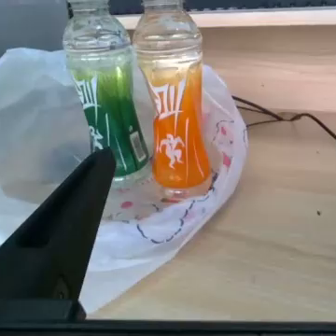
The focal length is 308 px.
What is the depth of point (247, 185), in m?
0.386
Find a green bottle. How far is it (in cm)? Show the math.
Location: (108, 103)
Edges: (79, 96), (132, 88)
Apparent span = √((132 − 79)² + (96 − 88)²) = 54 px
Actual span ≈ 5.7 cm
Depth = focal length × actual span / apparent span = 308 × 5.7 / 54 = 32.5 cm
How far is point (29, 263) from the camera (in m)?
0.070
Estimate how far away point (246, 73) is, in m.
0.597
